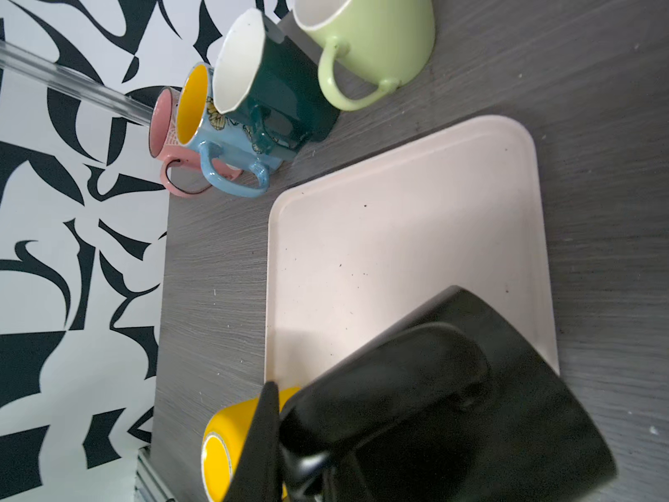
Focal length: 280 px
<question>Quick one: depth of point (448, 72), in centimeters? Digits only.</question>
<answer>24.1</answer>
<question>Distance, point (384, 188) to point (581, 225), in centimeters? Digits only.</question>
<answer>13.9</answer>
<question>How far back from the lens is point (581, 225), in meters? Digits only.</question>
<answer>0.178</answer>
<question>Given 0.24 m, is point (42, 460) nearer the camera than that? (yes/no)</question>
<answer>no</answer>
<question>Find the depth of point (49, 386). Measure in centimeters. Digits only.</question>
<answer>49.8</answer>
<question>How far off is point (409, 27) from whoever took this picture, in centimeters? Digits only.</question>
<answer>21.4</answer>
